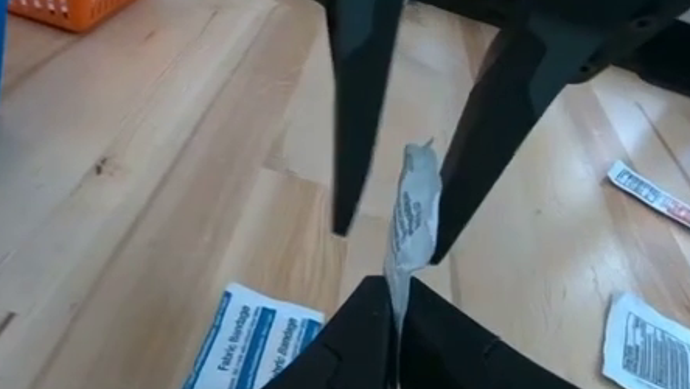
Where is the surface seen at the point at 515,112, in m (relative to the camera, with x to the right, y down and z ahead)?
(0.041, -0.020, 0.123)

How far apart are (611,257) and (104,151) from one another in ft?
0.800

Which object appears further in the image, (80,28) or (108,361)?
(80,28)

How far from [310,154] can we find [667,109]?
0.357 m

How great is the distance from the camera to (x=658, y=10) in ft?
0.381

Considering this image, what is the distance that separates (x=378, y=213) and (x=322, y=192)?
0.089ft

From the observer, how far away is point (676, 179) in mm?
338

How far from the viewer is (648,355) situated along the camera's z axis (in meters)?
0.203

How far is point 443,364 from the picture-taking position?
0.068 meters

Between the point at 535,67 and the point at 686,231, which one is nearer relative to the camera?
the point at 535,67

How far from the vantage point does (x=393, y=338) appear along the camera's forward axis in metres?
0.087

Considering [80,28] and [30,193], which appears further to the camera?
[80,28]

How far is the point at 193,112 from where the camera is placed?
250mm

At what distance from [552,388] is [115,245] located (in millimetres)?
159

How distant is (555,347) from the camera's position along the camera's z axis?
0.195m

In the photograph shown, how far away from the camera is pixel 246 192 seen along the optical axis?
0.217 metres

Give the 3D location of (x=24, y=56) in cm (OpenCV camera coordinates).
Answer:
(-15.8, -6.8, 24.9)

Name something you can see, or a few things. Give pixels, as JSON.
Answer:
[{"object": "white packet", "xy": [412, 218]}]
